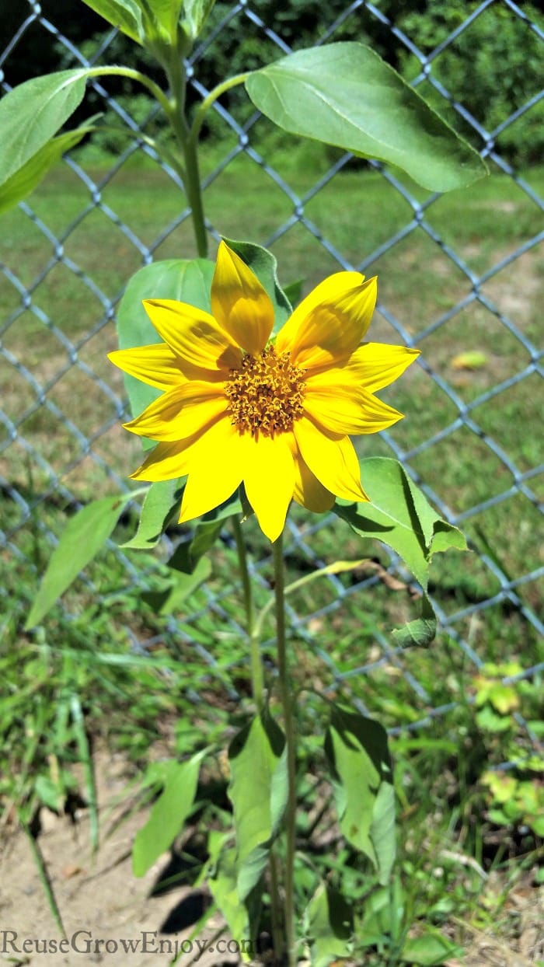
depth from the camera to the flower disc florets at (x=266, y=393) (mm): 453
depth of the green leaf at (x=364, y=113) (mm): 469
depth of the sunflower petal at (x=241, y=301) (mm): 444
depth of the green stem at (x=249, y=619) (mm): 606
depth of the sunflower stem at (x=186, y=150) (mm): 515
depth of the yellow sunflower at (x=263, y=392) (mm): 453
